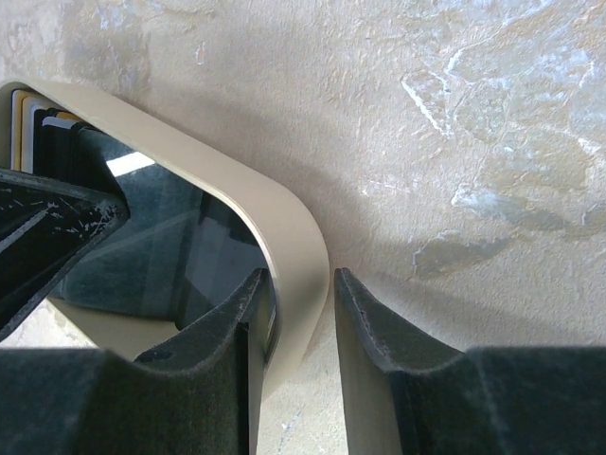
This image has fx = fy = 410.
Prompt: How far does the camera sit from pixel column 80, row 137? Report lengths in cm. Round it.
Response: The depth is 18 cm.

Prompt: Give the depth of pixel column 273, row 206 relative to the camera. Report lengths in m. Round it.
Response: 0.14 m from the camera.

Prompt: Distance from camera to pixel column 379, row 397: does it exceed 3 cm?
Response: Yes

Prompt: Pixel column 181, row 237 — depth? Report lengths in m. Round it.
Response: 0.19 m.

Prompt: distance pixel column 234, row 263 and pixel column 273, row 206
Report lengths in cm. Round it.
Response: Approximately 5 cm.

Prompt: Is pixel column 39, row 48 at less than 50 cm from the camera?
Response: Yes

